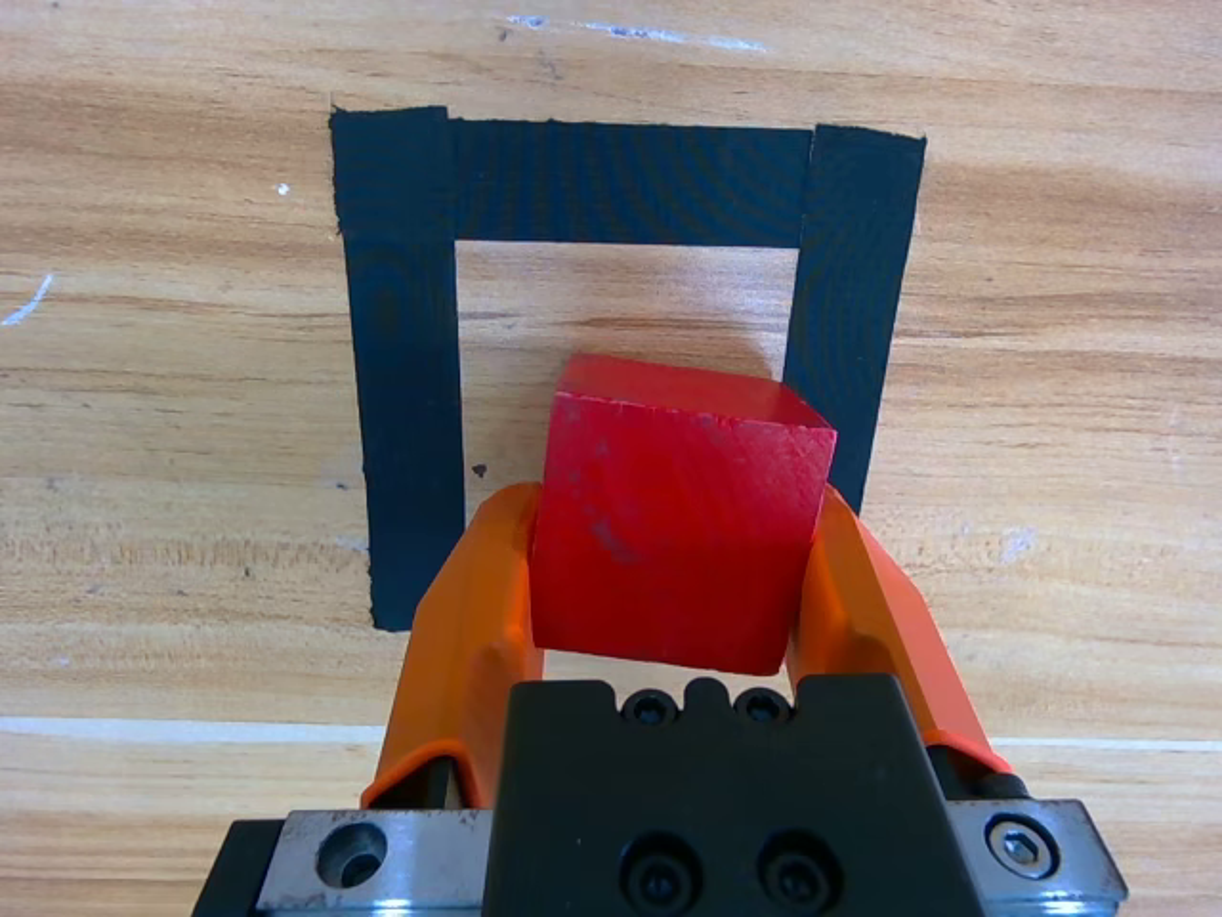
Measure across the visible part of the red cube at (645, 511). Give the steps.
Real span ≈ 3.8 cm
Opposite edges: (543, 497), (810, 535)
Apparent span = sqrt((810 - 543)^2 + (535 - 497)^2) = 270 px
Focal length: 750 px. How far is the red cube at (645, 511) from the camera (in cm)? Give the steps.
Distance = focal length * real span / apparent span = 750 * 3.8 / 270 = 10.6 cm
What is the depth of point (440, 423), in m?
0.147
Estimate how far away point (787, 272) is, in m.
0.138
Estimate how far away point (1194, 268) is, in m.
0.138
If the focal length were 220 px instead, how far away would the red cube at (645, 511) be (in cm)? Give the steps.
Distance = focal length * real span / apparent span = 220 * 3.8 / 270 = 3.1 cm
